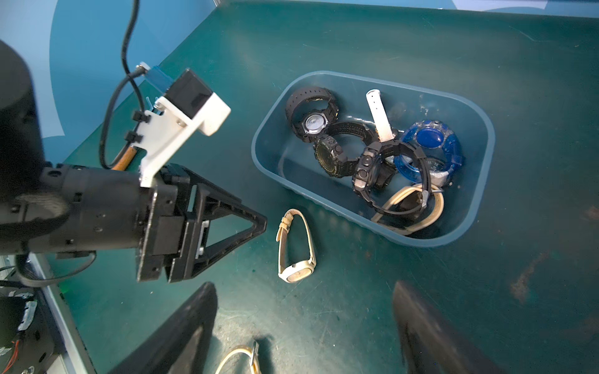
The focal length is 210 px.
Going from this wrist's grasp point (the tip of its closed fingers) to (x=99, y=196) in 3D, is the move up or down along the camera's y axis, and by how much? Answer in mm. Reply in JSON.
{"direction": "up", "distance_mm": 41}

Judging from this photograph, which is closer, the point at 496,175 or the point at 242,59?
the point at 496,175

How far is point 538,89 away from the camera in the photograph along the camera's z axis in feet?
0.918

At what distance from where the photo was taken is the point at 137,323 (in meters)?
0.278

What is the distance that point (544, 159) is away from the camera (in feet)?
0.791

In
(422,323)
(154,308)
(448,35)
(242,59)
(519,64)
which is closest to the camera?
(422,323)

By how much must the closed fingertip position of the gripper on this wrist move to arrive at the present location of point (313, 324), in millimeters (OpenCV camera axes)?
(16, 96, 133)

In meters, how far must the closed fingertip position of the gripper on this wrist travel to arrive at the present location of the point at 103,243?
0.146

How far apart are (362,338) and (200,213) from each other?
0.195 meters

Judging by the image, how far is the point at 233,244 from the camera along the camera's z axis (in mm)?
187

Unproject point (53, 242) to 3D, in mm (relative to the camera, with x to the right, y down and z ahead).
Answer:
(-156, 37, 134)

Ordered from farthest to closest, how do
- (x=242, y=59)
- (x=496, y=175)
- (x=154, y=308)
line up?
1. (x=242, y=59)
2. (x=154, y=308)
3. (x=496, y=175)

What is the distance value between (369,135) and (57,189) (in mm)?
302

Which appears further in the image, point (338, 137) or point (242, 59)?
point (242, 59)

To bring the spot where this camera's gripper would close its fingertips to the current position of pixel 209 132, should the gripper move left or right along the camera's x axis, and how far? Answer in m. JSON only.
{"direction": "left", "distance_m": 0.073}

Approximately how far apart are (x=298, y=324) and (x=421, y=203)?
17.9cm

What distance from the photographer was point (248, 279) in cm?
26.7

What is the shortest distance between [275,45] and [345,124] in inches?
12.16

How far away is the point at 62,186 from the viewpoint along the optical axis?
13.0 centimetres

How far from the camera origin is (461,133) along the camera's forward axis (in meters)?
0.238

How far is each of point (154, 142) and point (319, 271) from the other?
0.207m

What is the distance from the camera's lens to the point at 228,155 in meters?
0.370

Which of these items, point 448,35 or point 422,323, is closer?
point 422,323

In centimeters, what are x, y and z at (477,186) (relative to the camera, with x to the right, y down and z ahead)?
(16.3, 0.5, 19.0)

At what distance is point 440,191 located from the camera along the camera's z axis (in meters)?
0.225

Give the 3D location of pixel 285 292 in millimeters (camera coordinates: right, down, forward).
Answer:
(-15, 123, 249)

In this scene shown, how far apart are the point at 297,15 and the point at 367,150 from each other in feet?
1.535
